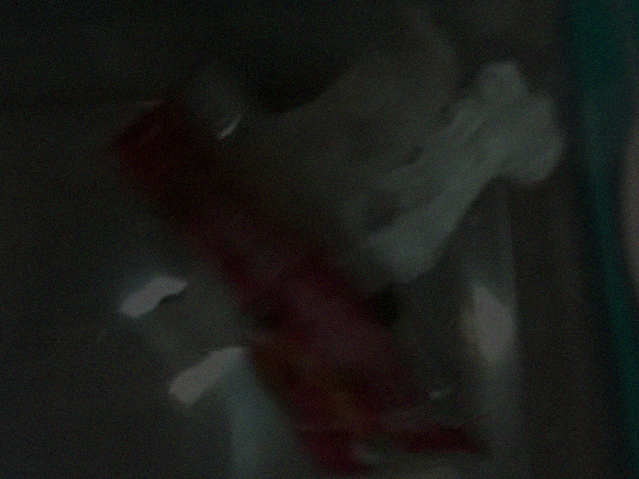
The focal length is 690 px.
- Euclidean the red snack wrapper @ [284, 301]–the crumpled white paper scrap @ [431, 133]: 2 in.
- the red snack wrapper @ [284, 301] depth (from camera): 7 in.
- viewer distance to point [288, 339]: 7 in.
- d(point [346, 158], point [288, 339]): 2 in.
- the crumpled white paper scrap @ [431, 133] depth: 7 in.
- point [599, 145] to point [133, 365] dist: 7 in.
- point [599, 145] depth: 9 in.
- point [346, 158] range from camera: 7 in.
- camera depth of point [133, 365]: 9 in.
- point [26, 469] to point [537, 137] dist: 7 in.
